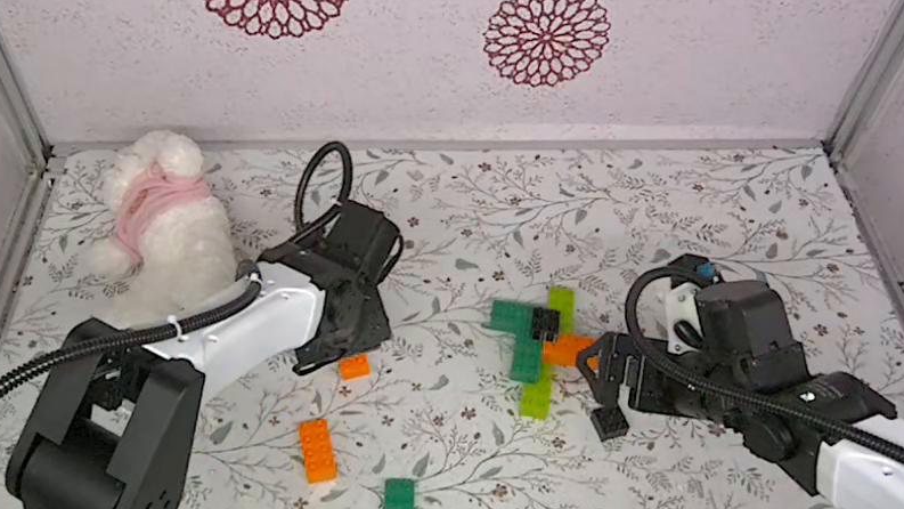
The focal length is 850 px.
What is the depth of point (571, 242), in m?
1.131
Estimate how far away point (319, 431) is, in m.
0.941
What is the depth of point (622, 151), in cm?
124.2
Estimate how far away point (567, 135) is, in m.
1.280
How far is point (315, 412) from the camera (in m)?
0.970
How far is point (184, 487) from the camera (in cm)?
54.8
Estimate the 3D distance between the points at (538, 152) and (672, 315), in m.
0.509
